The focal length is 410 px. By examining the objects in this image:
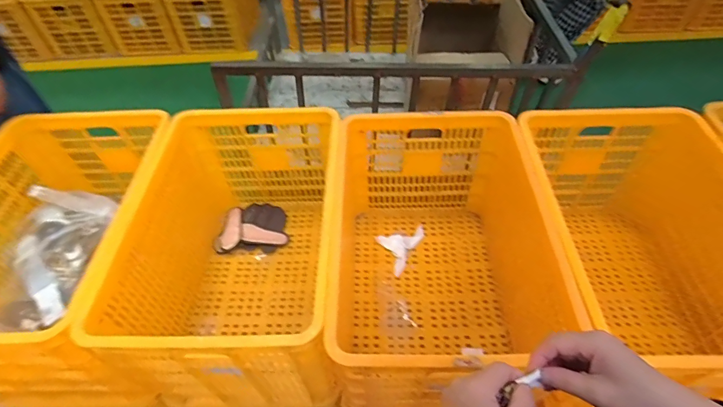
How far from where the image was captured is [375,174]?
3.777ft

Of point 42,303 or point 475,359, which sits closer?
point 475,359

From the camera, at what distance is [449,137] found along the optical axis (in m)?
1.04

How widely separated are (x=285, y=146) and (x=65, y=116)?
1.849 ft

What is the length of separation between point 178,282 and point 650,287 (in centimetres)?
122.8

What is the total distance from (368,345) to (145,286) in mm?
524

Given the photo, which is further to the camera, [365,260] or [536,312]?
[365,260]

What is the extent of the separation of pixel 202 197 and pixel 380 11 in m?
1.67

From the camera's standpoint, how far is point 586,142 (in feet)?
3.55

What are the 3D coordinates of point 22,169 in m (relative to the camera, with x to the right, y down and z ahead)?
(-0.868, -0.088, 1.058)

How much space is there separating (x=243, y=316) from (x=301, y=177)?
0.41m

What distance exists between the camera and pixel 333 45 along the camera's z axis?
2.45m

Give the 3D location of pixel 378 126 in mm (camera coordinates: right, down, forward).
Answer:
(42, -187, 1010)

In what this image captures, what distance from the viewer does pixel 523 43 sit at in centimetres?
141.8

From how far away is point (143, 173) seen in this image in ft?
2.98

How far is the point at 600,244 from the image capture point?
3.937 ft

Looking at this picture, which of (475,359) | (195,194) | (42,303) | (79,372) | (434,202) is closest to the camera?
(475,359)

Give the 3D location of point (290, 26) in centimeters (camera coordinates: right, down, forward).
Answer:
(-41.7, -103.9, 241.9)

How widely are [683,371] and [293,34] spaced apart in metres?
2.43

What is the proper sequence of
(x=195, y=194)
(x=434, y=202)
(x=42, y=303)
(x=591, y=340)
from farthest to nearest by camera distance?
(x=434, y=202) → (x=195, y=194) → (x=42, y=303) → (x=591, y=340)

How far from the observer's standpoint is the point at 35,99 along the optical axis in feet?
3.78

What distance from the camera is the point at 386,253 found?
117.5 cm

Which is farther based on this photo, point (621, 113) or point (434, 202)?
point (434, 202)
